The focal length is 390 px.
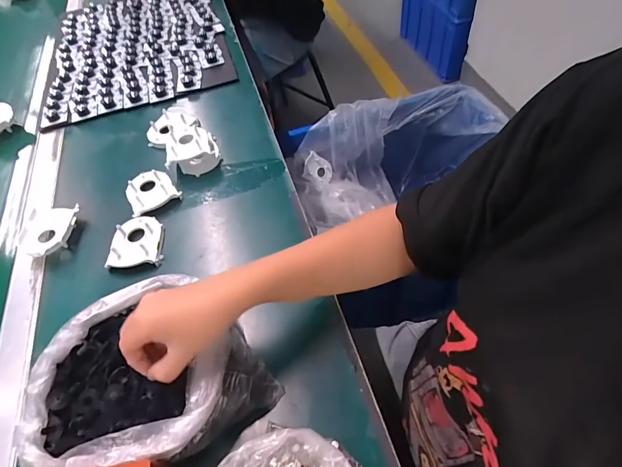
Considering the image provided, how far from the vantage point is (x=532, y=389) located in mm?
225

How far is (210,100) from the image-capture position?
68.0cm

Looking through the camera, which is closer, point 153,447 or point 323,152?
point 153,447

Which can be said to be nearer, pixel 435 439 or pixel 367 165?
pixel 435 439

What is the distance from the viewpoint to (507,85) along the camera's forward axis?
4.394 feet

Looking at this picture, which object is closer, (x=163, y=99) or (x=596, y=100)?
(x=596, y=100)

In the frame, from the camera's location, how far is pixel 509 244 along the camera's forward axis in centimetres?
27.2

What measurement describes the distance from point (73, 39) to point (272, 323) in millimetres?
752

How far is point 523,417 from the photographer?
22.7 cm

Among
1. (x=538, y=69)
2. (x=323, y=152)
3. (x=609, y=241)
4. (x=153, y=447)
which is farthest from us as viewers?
(x=538, y=69)

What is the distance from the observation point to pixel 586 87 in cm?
22.6

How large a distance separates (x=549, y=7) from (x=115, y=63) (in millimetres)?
1222

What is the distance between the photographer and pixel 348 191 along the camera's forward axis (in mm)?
858

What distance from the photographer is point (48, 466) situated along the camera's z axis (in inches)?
12.31

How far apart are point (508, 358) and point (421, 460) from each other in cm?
20.8

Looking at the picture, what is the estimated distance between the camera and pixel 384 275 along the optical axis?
1.352ft

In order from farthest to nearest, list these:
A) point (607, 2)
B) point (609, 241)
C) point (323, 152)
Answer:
point (607, 2) → point (323, 152) → point (609, 241)

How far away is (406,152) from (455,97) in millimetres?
175

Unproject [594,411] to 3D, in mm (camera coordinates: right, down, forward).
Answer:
(150, 94, 203)

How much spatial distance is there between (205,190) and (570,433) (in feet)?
1.613

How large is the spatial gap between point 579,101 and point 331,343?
305 mm

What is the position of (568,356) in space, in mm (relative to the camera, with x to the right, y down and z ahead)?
(143, 68, 214)

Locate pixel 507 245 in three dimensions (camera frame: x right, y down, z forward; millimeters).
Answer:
(140, 9, 275)
